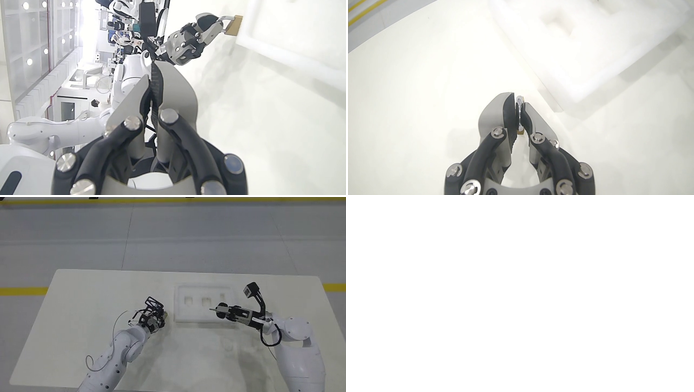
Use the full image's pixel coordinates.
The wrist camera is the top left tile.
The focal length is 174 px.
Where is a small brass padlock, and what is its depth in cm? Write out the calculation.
Location: (234, 25)
Edges: (230, 35), (237, 15)
Span in pixels = √((237 - 230)² + (35 - 15)²) = 21 px
Real span ≈ 4.0 cm
Distance = focal length × real span / span in pixels = 174 × 4.0 / 21 = 33.1 cm
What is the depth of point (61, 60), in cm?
589.2
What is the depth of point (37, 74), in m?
4.87
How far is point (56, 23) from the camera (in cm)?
547.2
